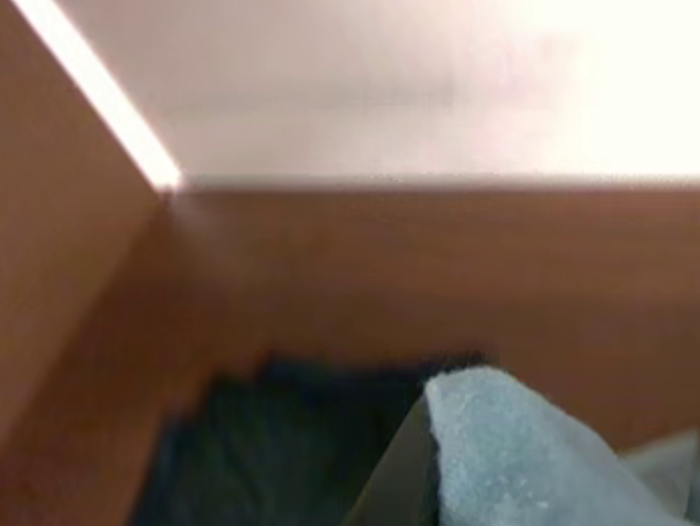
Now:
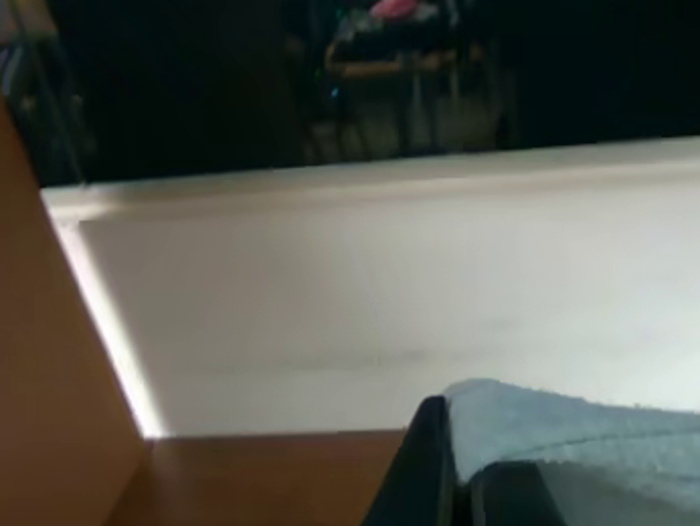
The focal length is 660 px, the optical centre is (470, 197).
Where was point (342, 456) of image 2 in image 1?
[371, 214]
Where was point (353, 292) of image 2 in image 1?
[355, 6]
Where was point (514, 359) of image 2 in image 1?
[582, 101]
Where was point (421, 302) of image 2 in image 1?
[448, 20]
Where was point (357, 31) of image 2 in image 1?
out of view
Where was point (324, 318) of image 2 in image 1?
[326, 44]
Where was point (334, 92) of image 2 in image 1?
out of view
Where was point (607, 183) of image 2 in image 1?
out of view
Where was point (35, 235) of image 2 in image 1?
out of view
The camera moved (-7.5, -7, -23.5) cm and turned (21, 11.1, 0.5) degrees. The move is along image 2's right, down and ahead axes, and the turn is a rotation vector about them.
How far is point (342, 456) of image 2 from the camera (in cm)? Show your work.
Same point in image 1: (371, 214)
Lens distortion: small
With the camera's turn undone = (371, 214) rotated by (-21, -11.1, -0.5) degrees = (220, 481)
Disparity in x = 220 − 342 = -122 px
Pixels from centre = 220 − 470 = -250 px
Depth = (focal length × move right − pixels from centre × move ahead) / disparity = (660 × (-7.5) − (-250) × (-23.5)) / (-122) = (-4950 − 5875) / (-122) = -10825 / (-122) = 88.7 cm
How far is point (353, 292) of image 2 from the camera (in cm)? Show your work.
Same point in image 1: (355, 6)
Lens distortion: small
With the camera's turn undone = (355, 6) rotated by (-21, -11.1, -0.5) degrees = (222, 252)
Disparity in x = 222 − 353 = -131 px
Pixels from centre = 222 − 470 = -248 px
Depth = (focal length × move right − pixels from centre × move ahead) / disparity = (660 × (-7.5) − (-248) × (-23.5)) / (-131) = (-4950 − 5828) / (-131) = -10778 / (-131) = 82.3 cm
